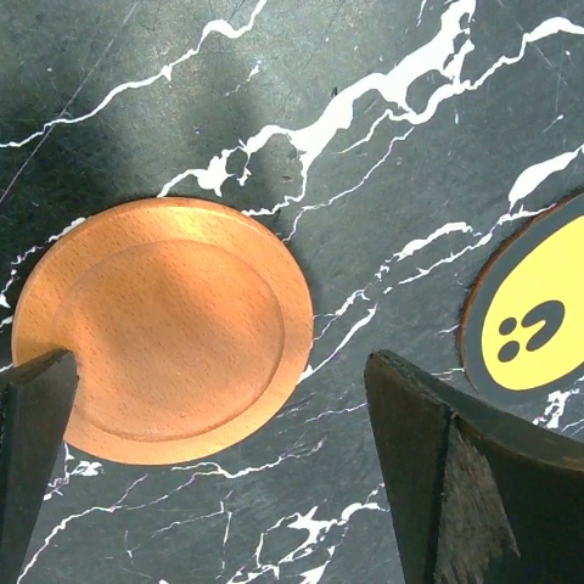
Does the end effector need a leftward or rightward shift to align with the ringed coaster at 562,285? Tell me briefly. Easy: right.
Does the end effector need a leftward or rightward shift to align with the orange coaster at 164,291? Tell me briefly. Easy: left.
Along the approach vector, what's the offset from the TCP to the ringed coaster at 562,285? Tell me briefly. Approx. 44 mm.
